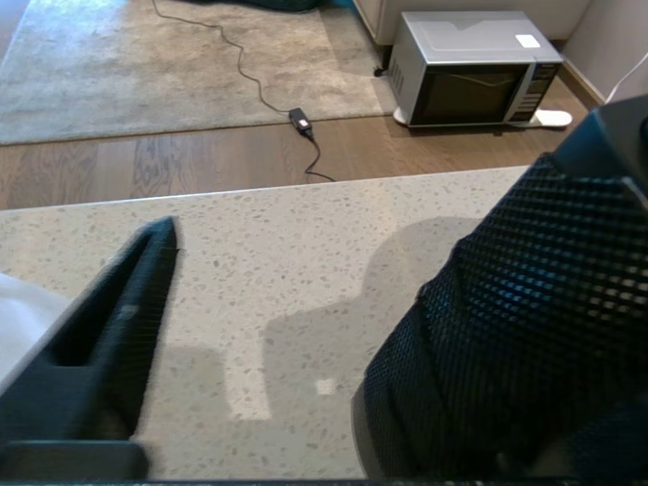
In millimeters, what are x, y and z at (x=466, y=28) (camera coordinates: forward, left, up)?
(1576, -500, 757)

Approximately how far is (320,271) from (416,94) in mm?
1415

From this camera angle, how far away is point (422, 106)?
1.55 metres

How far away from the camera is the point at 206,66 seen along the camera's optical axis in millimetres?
1829

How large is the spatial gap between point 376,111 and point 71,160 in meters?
1.12

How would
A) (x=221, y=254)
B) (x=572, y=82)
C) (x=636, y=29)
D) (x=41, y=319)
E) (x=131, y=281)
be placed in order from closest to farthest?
(x=131, y=281) < (x=41, y=319) < (x=221, y=254) < (x=636, y=29) < (x=572, y=82)

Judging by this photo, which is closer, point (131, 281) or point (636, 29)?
point (131, 281)

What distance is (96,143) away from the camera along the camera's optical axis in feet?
4.91

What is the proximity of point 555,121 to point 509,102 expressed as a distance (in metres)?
0.26

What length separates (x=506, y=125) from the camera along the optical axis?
1.69 meters

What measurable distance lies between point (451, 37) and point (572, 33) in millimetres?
658

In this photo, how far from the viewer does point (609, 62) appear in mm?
1688

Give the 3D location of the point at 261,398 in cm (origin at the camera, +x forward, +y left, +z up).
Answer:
(19.6, 2.9, -7.1)

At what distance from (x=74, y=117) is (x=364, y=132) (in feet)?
3.54

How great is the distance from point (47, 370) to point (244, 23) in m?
2.30

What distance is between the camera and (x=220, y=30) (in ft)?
6.64

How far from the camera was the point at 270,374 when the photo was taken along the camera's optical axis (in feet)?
0.67

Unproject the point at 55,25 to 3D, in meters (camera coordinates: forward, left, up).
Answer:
(1.978, 1.261, 1.024)

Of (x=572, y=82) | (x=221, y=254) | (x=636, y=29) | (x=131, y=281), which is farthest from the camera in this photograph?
(x=572, y=82)

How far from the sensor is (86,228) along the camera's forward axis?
24.5cm

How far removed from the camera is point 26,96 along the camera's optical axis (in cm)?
163.7

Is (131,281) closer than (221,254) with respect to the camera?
Yes

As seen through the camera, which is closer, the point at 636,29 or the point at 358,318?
the point at 358,318
